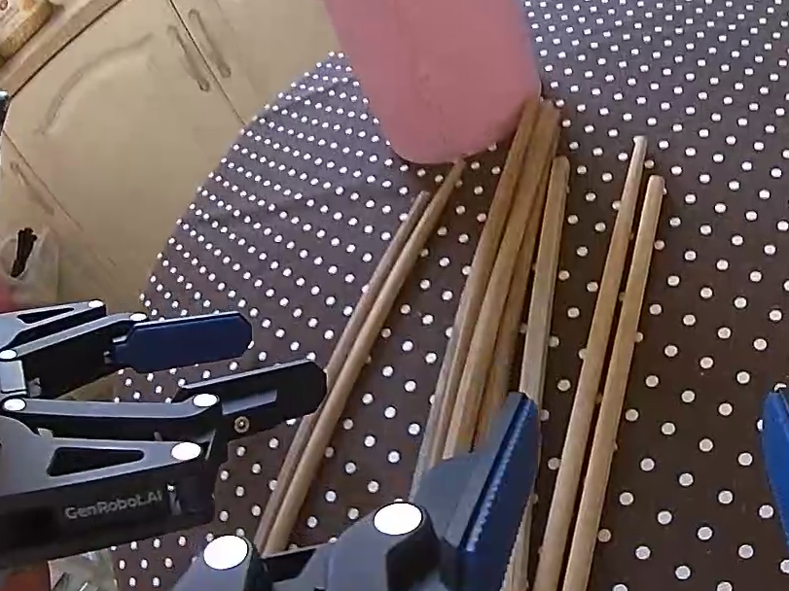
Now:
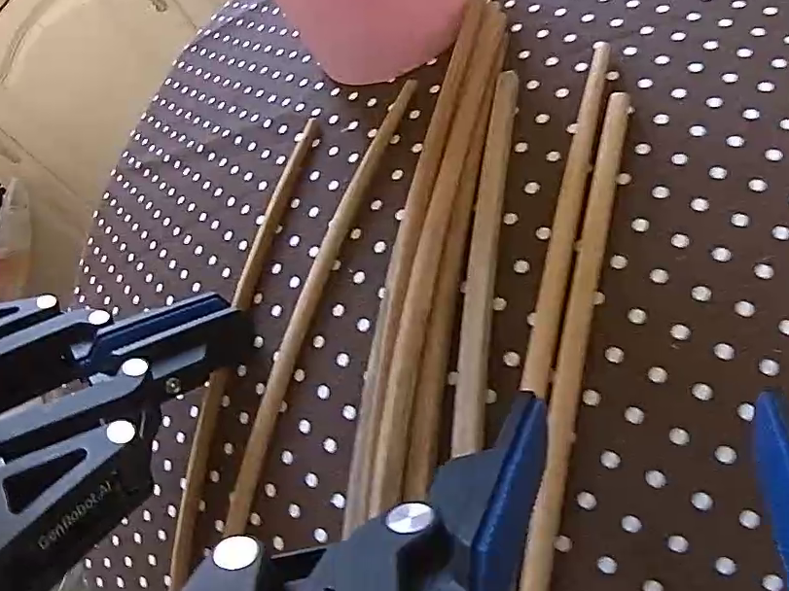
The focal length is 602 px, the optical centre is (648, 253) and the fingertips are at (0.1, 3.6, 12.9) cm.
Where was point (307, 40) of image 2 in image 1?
[378, 122]
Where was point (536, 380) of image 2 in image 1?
[586, 401]
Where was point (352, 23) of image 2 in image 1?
[429, 107]
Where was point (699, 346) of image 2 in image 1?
[722, 373]
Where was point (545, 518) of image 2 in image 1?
[588, 513]
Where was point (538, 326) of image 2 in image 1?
[588, 359]
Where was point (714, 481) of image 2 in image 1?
[736, 481]
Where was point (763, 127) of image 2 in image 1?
[774, 205]
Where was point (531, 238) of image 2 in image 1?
[582, 291]
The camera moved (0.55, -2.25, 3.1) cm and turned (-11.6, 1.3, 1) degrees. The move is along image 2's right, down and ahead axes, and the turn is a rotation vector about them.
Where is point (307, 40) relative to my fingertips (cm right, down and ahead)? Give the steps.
In image 1: (378, 122)
Lens distortion: too large to triangulate
Estimated depth ~ 17.8 cm
Right of the camera ~ -12.0 cm
Down from the camera ~ -7.5 cm
From the fingertips = (right, down, depth) - fingertips = (-12.0, -7.5, 17.8) - (0.1, 3.6, 12.9) = (-12.1, -11.1, 4.9) cm
Is that point where the fingertips would close? no
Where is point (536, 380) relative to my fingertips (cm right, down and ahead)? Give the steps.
In image 1: (586, 401)
Lens distortion: small
Corrected for the turn = (586, 401) rotated by (11.6, -1.3, -1) degrees = (576, 278)
Parallax in y = 278 - 380 = -102 px
Pixels from centre = 278 - 253 = 25 px
Depth = (focal length * move down - pixels from centre * move ahead) / parallax = (602 * (-2.25) - 25 * 3.1) / (-102) = (-1354.5 - 77.5) / (-102) = -1432 / (-102) = 14.0 cm
Right of the camera = (x - centre x) * depth / focal length = (536 - 648) * 14.0 / 602 = -2.6 cm
Down from the camera = (y - centre y) * depth / focal length = (380 - 253) * 14.0 / 602 = 3.0 cm
From the fingertips = (right, down, depth) - fingertips = (-2.6, 3.0, 14.0) - (0.1, 3.6, 12.9) = (-2.7, -0.6, 1.1) cm
Is that point where the fingertips would close? maybe
